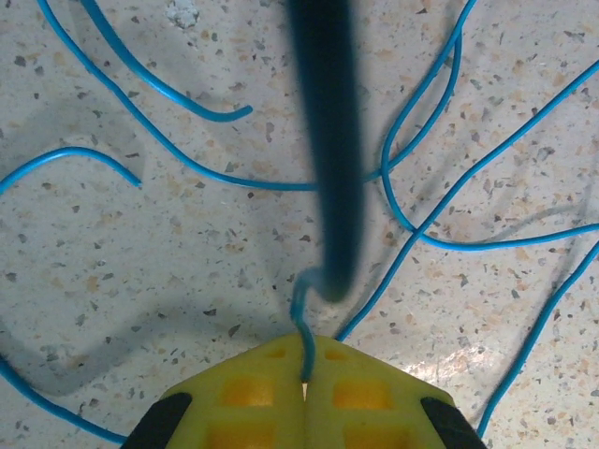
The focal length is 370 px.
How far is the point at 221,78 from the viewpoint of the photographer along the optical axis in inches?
3.62

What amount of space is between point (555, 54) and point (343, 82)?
0.211 ft

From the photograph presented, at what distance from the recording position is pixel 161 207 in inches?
3.58

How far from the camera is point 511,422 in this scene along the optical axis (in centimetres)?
10.5

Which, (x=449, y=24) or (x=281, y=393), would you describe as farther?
(x=449, y=24)

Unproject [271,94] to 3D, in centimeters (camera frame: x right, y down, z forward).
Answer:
(-0.7, -3.3, 9.4)

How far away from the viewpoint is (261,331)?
0.10 metres

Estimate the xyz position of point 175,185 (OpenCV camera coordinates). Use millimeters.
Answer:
(-31, -10, 91)

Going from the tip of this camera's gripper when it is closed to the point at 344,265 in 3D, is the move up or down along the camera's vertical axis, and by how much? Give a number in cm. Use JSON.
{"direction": "up", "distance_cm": 2.3}

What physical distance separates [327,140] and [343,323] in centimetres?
4.9

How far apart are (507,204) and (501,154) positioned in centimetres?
1.4

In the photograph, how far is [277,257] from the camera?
0.312ft

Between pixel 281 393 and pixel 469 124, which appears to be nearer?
pixel 281 393

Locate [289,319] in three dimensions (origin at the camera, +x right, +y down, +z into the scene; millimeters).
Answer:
(-3, 25, 96)

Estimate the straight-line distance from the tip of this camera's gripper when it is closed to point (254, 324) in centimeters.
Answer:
1.6

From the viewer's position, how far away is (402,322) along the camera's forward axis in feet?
0.33

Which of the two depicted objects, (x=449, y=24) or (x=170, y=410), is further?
(x=449, y=24)

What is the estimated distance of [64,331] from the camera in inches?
3.48

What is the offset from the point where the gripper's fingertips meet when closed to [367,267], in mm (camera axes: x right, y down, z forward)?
(17, -22, 5)

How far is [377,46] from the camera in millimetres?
97

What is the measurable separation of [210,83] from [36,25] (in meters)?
0.04

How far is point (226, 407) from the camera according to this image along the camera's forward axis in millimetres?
62

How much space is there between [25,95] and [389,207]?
0.09 m

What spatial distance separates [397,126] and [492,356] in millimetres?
71

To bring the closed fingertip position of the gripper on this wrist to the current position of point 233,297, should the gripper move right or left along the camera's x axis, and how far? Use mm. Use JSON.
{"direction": "left", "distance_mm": 18}
